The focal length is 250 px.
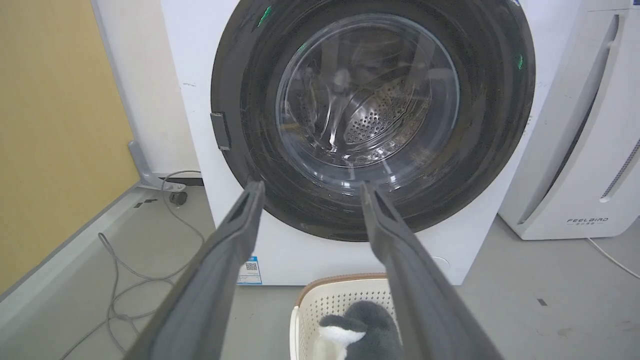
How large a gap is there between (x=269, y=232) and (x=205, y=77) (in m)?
0.330

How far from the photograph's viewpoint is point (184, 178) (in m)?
1.103

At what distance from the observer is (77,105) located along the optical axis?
0.738m

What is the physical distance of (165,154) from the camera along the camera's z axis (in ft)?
3.456

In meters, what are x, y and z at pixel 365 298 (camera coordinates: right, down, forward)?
(0.109, 0.278, 0.547)

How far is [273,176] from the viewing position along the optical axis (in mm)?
443

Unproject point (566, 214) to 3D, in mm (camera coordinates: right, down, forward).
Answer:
(767, 121, 712)

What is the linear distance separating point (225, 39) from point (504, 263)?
0.920m

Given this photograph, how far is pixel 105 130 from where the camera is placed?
844 mm

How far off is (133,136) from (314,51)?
0.958 m

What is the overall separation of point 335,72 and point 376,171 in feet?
0.680

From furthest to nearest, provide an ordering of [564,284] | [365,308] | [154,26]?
1. [154,26]
2. [564,284]
3. [365,308]

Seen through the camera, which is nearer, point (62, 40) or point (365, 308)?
point (365, 308)

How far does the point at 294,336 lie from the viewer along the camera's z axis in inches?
15.87

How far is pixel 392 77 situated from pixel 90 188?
0.994m

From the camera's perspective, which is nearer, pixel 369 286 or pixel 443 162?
pixel 443 162

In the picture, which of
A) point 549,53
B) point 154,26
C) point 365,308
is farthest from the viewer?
point 154,26

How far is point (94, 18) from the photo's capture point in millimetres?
762

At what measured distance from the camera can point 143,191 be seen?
1.087 metres

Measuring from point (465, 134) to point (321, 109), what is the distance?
0.808ft

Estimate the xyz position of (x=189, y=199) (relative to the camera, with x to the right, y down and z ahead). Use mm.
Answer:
(-546, 106, 1048)

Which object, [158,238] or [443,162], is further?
[158,238]

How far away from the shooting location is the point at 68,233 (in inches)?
28.73
